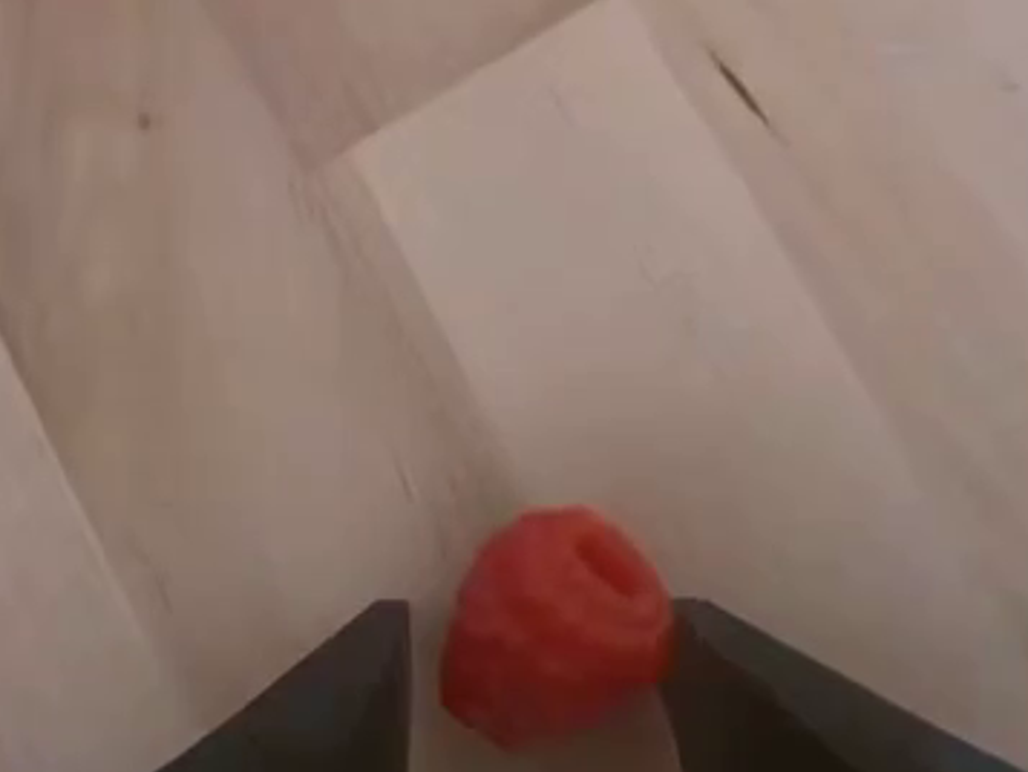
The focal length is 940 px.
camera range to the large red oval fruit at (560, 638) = 96 mm
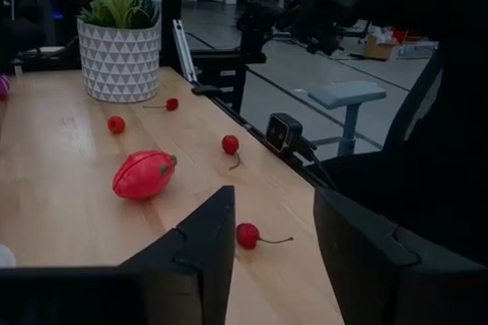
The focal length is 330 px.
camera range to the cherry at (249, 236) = 311 mm
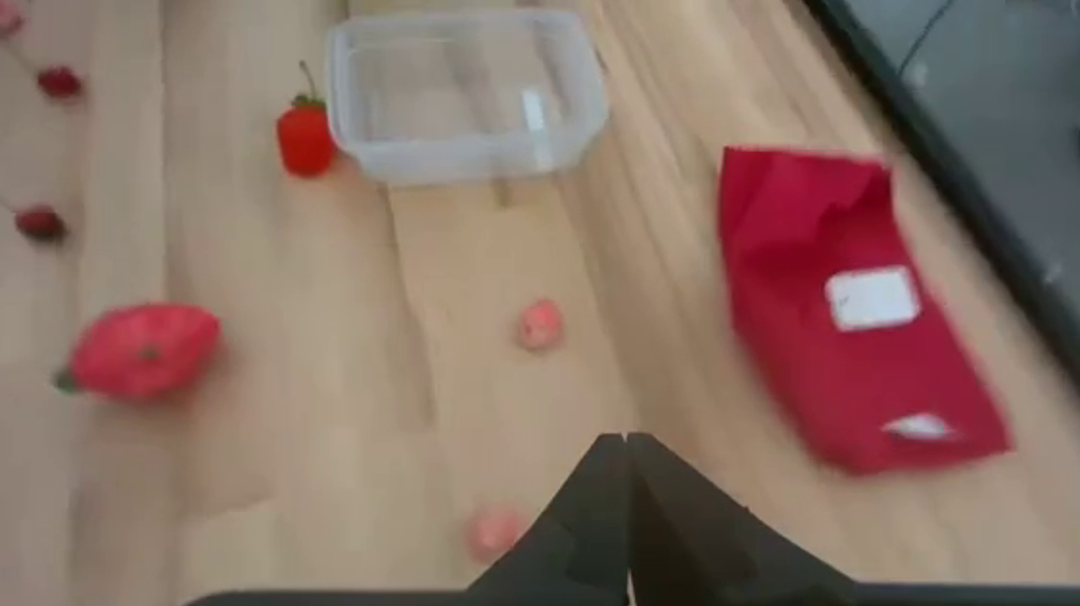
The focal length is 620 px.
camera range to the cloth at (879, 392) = 364 mm
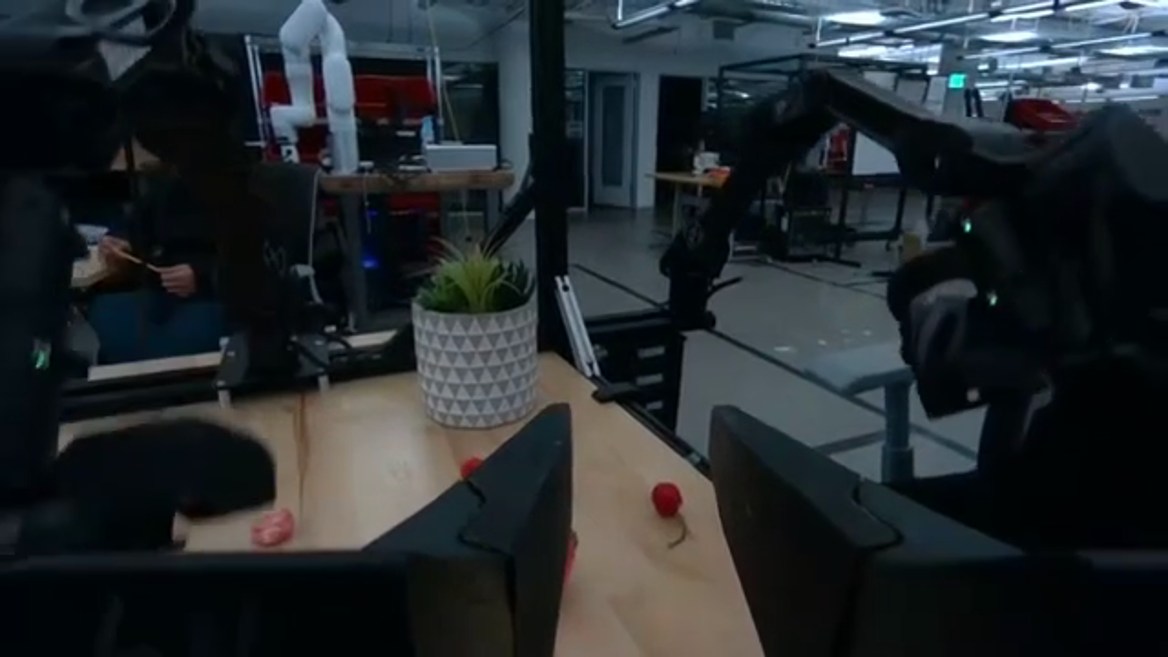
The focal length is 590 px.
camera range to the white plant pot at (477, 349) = 597 mm
